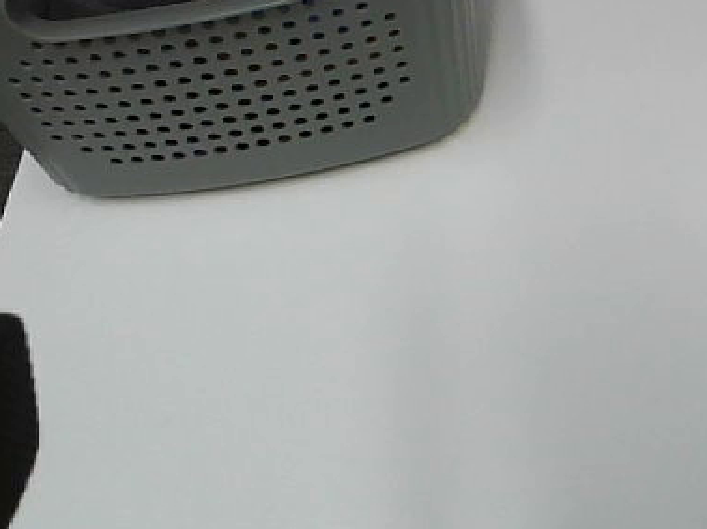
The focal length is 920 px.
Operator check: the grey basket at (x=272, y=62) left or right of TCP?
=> left
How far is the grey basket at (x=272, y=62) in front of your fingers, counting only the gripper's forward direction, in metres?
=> 0.278 metres
